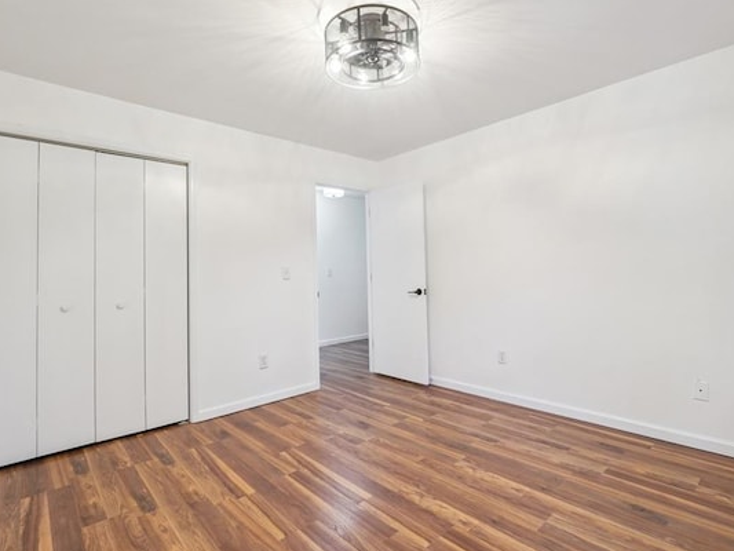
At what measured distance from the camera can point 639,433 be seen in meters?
2.58

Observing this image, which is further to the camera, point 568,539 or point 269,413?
point 269,413

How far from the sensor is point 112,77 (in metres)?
2.44

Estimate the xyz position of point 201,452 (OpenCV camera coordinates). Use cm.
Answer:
(-109, 116, 251)

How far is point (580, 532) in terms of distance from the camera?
65.1 inches

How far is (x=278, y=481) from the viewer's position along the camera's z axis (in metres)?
2.13

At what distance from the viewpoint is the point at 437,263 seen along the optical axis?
3.85m

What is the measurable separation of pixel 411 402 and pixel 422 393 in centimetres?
31

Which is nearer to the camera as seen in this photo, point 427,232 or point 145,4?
point 145,4

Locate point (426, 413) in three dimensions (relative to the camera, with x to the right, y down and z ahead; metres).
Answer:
(0.48, 1.12, 3.09)

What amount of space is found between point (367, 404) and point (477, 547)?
1840mm

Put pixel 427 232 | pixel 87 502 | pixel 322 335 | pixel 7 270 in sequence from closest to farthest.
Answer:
pixel 87 502 → pixel 7 270 → pixel 427 232 → pixel 322 335

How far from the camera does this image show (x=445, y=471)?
2180 millimetres

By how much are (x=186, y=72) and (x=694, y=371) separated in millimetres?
3673

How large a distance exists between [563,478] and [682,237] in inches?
65.6

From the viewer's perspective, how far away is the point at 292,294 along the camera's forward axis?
12.0 ft

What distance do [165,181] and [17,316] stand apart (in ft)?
4.26

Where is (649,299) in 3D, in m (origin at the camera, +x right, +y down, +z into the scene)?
(1.88, 0.16, 2.55)

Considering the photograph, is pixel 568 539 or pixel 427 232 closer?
pixel 568 539

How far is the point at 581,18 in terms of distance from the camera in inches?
77.2

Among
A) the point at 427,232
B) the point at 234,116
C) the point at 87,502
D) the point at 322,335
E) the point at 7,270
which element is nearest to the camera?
the point at 87,502

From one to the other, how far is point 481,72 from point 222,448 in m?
2.99

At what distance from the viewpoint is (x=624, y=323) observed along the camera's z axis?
266cm
